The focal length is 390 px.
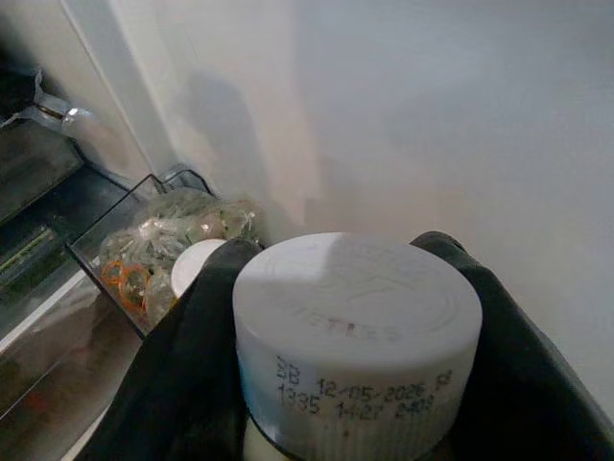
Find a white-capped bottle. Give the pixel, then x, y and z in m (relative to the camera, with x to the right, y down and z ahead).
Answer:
(357, 331), at (0.008, 0.015, 0.057)

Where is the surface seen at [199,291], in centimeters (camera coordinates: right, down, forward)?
(-1.9, 1.1, 6.8)

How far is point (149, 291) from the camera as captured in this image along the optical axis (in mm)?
307

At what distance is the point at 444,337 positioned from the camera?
5.6 centimetres

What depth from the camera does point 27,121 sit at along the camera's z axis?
43.0 cm

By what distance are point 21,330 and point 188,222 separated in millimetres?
235

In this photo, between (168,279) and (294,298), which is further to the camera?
(168,279)

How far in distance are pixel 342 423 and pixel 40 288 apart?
1.579 ft

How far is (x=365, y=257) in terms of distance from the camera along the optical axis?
0.240 ft

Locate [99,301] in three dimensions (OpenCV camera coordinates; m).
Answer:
(-0.253, 0.090, 0.480)

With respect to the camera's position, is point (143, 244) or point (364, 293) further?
point (143, 244)

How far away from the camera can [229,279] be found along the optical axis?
70 mm

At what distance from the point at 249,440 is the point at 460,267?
4.8 cm

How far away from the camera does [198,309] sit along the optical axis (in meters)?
0.06

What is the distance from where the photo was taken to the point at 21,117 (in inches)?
16.08

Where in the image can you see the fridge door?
(432, 126)

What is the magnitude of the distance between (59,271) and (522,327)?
0.49 metres

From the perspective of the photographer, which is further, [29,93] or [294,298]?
[29,93]

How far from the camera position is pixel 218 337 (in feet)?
0.20
